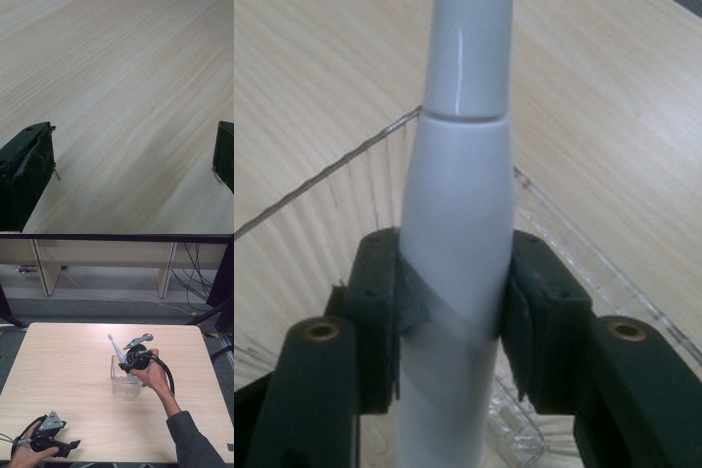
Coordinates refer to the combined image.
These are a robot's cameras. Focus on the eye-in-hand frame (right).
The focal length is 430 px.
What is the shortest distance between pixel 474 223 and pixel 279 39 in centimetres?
25.8

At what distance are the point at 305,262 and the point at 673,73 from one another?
10.44 inches

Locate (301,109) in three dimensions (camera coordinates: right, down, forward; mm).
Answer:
(-102, -76, 247)

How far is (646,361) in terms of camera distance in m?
0.07

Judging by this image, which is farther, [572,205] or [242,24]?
[242,24]

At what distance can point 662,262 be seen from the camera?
0.24 metres

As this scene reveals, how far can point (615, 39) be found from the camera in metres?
0.31

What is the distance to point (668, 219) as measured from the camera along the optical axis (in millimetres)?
250

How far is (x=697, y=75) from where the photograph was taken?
0.30 metres

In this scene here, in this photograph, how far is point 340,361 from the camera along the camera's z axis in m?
0.06

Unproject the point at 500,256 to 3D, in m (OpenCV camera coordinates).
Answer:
(0.006, 0.005, 0.089)

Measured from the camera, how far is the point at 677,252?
0.24m

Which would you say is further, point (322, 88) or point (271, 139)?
point (322, 88)

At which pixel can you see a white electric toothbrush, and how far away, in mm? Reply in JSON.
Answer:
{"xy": [455, 242], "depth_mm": 84}

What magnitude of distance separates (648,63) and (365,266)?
285mm

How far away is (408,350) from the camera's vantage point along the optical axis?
3.68 inches

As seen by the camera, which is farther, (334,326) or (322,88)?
(322,88)

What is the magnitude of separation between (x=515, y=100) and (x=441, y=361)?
0.702 feet
